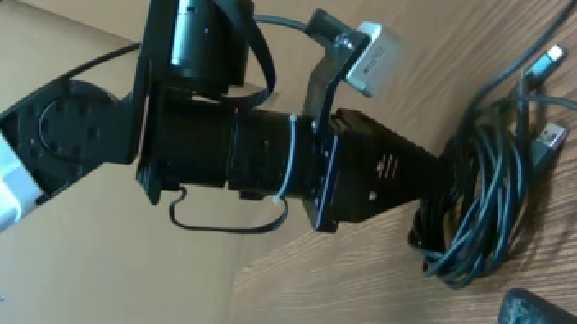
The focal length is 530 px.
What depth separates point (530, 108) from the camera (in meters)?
0.345

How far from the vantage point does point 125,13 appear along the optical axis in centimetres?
98.9

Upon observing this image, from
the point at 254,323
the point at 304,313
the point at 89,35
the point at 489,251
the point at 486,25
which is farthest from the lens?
the point at 89,35

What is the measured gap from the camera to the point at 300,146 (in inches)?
13.19

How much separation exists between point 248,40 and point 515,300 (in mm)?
263

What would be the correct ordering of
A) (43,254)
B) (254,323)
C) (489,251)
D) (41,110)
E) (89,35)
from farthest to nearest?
(89,35), (43,254), (254,323), (489,251), (41,110)

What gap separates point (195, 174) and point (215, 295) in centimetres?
75.3

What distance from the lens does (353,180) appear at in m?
0.335

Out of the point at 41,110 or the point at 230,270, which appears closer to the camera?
the point at 41,110

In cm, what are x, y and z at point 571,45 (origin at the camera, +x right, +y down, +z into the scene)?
(16.5, -7.0, 32.3)

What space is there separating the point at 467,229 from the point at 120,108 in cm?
21.9

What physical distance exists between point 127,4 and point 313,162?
755 mm

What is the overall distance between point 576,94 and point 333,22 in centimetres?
14.7

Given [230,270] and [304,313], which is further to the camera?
[230,270]

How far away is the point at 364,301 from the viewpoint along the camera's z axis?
0.487 meters

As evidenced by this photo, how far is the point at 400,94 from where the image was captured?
53.5cm

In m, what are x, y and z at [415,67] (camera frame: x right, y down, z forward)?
(0.121, -0.091, 0.518)

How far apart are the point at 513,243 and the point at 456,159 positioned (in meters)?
0.067

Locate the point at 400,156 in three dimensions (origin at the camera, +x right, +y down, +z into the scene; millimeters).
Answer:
(71, -4, 350)

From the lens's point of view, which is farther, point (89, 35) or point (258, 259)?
point (89, 35)

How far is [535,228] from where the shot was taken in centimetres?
31.3

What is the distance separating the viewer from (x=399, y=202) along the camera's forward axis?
0.358 m

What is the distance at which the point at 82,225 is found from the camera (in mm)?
987
